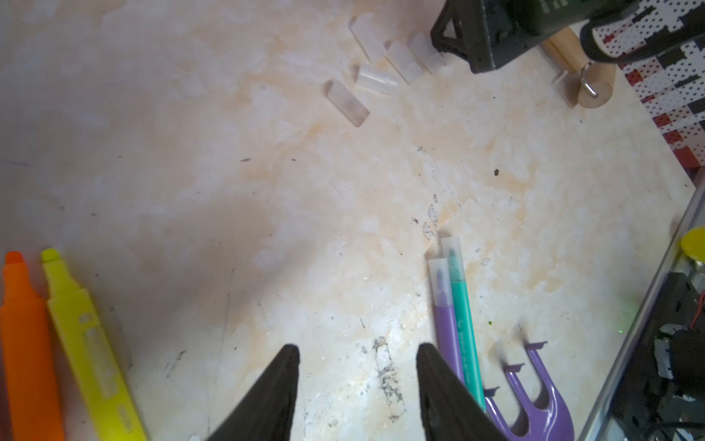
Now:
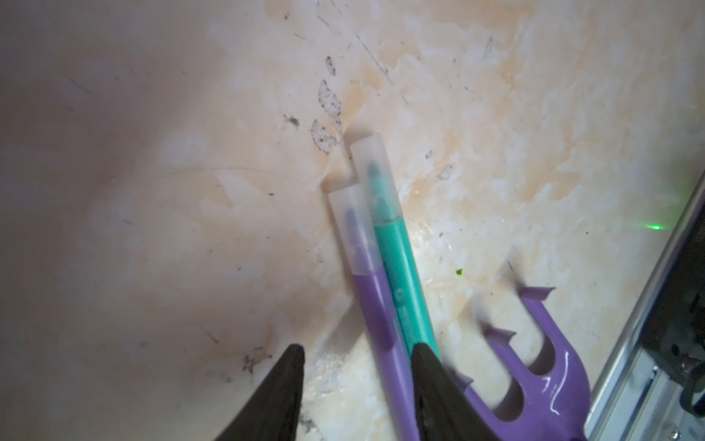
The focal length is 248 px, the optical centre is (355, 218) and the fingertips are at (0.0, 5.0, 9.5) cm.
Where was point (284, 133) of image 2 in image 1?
[411, 225]
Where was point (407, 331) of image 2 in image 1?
[462, 348]
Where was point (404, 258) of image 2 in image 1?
[465, 302]
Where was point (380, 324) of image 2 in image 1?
[449, 338]
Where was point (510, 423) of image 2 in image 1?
[520, 437]
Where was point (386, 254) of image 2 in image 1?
[455, 298]
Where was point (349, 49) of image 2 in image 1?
[444, 192]
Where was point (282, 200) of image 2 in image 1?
[406, 258]
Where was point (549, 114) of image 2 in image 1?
[543, 241]
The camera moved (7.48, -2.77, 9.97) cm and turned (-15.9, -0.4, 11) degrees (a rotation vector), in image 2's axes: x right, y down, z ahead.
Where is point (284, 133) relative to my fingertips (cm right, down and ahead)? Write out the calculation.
Match in image 1: (411, 225)
Lens distortion: small
With the camera's turn undone = (411, 225) rotated by (15.9, 0.4, -11) degrees = (408, 144)
Shift in x = 408 - 284 = 124 px
Pixels from centre = 408 - 355 = 53 px
Depth = (focal length * move right - pixels from centre * move ahead) / shift = (248 * 7.48 - 53 * 9.97) / 124 = (1855.04 - 528.41) / 124 = 1326.63 / 124 = 10.7 cm
Right of the camera: about -3.1 cm
Down from the camera: about -3.4 cm
Offset = (right, down, depth) - fingertips = (-3.1, -3.4, 10.7) - (0.0, 5.0, 9.5) = (-3.1, -8.4, 1.2) cm
Is that point where the fingertips would close? no
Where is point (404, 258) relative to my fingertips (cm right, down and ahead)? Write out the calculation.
Match in image 1: (465, 302)
Lens distortion: small
With the camera's turn undone = (465, 302) rotated by (15.9, 0.4, -11) degrees = (470, 209)
Shift in x = 470 - 404 = 66 px
Pixels from centre = 470 - 355 = 115 px
Depth = (focal length * move right - pixels from centre * move ahead) / shift = (248 * 7.48 - 115 * 9.97) / 66 = (1855.04 - 1146.55) / 66 = 708.49 / 66 = 10.7 cm
Right of the camera = (x - centre x) * depth / focal length = (404 - 355) * 10.7 / 248 = 2.1 cm
Down from the camera = (y - centre y) * depth / focal length = (258 - 218) * 10.7 / 248 = 1.7 cm
Offset = (right, down, depth) - fingertips = (2.1, 1.7, 10.7) - (0.0, 5.0, 9.5) = (2.1, -3.3, 1.2) cm
Is that point where the fingertips would close? no
